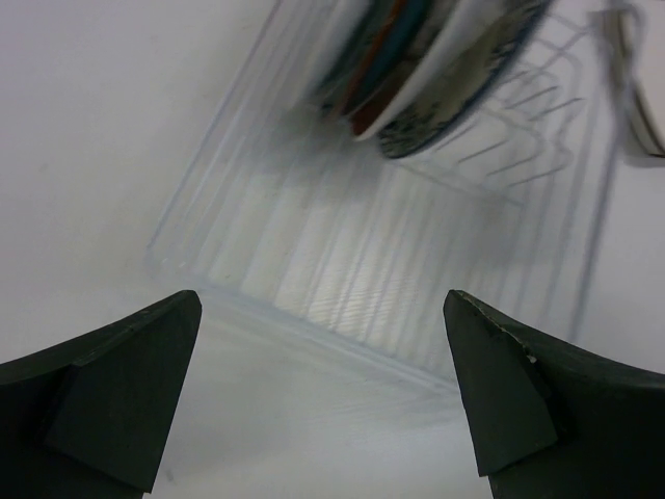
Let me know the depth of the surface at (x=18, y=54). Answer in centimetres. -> About 34.7 centimetres from the camera.
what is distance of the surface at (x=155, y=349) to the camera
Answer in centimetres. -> 11.5 centimetres, roughly.
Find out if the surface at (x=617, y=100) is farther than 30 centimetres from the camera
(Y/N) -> Y.
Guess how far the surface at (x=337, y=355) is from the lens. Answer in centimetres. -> Approximately 35.9 centimetres.
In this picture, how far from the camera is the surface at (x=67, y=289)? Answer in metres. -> The surface at (x=67, y=289) sits about 0.324 metres away.
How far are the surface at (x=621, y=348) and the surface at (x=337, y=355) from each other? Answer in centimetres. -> That's roughly 30.7 centimetres.
